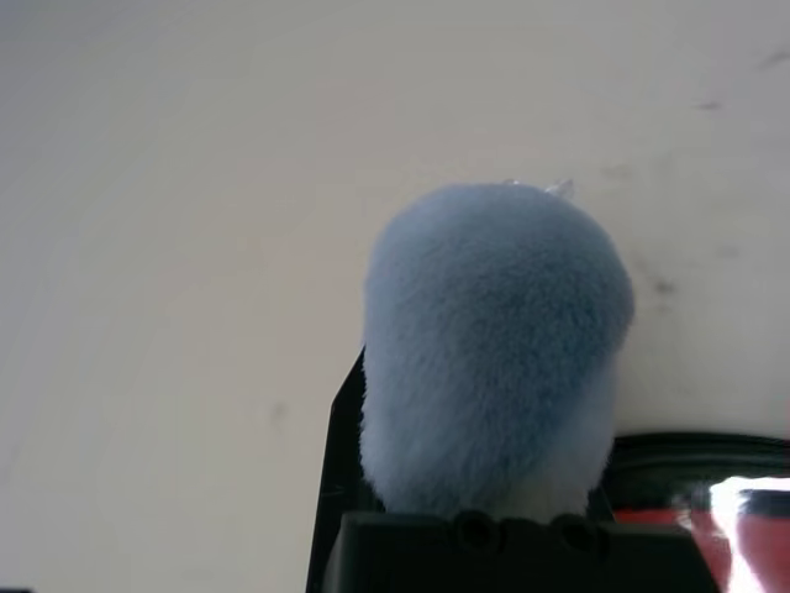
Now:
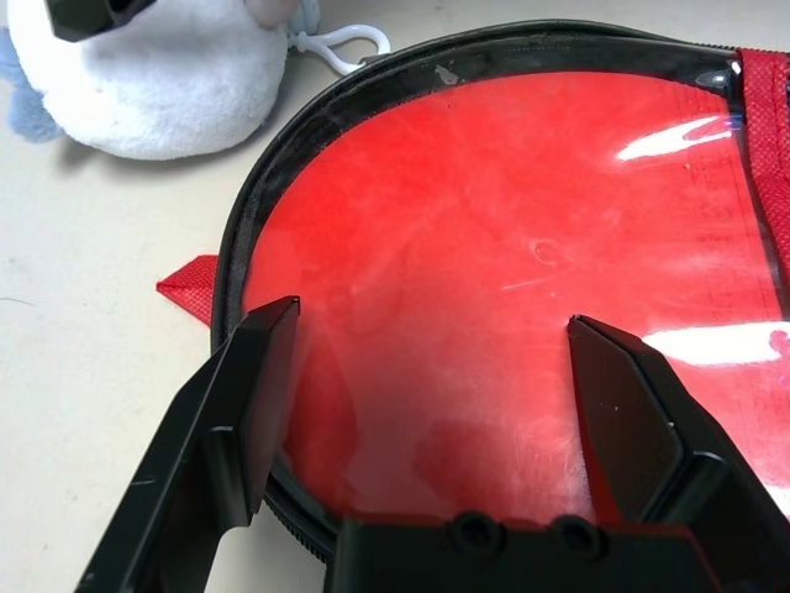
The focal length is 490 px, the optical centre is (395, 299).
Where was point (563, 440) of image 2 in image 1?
out of view
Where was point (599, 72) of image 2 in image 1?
out of view
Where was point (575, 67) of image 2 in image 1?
out of view
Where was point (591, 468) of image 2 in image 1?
out of view
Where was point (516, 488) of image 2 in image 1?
out of view
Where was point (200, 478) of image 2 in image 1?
on the gripper
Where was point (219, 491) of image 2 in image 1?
on the gripper
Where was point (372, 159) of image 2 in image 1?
out of view
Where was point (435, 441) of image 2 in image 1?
out of view
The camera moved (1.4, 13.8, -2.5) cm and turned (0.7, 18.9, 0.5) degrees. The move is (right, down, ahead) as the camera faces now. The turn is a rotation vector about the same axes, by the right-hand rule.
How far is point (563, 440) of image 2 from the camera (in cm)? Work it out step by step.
Same point in image 1: out of view, so can't triangulate
Depth ≈ 12.2 cm
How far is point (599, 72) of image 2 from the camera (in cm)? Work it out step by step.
Same point in image 1: out of view, so can't triangulate
Depth ≈ 16.7 cm
